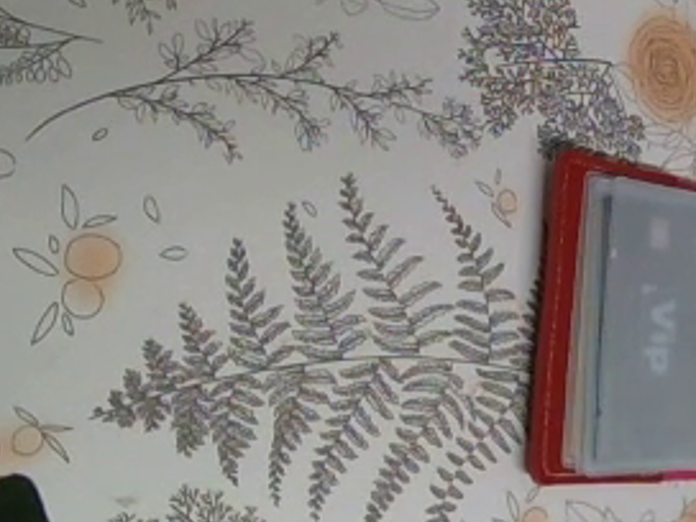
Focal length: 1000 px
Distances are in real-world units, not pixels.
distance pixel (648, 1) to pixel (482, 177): 10 centimeters
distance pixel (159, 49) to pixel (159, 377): 8 centimeters
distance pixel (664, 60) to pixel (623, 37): 2 centimeters
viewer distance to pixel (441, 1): 30 centimeters
